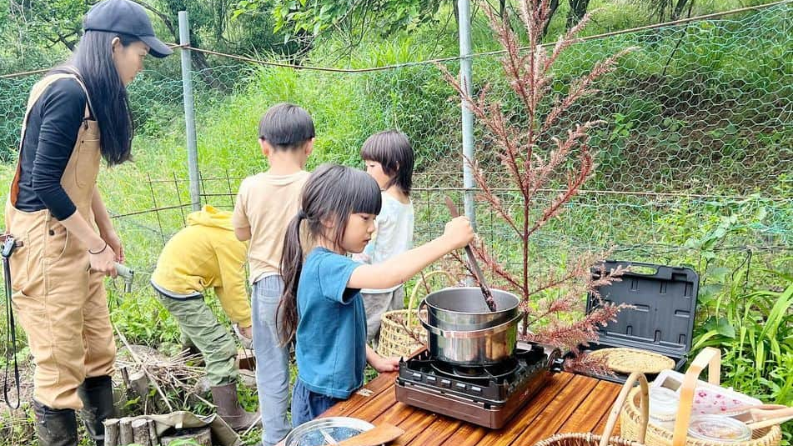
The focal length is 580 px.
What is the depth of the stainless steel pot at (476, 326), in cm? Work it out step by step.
Endpoints: (418, 315), (522, 315)
Actual size: about 32.6 cm
Size in the image = 522 - 418 = 104 px
Depth = focal length * actual size / size in the image = 580 * 32.6 / 104 = 181.8 cm
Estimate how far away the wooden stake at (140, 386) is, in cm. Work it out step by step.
Endpoints: (136, 371), (144, 399)
Actual size: about 17.1 cm
Size in the image = sqrt((144 - 136)^2 + (399 - 371)^2) = 29 px
Depth = focal length * actual size / size in the image = 580 * 17.1 / 29 = 342.0 cm
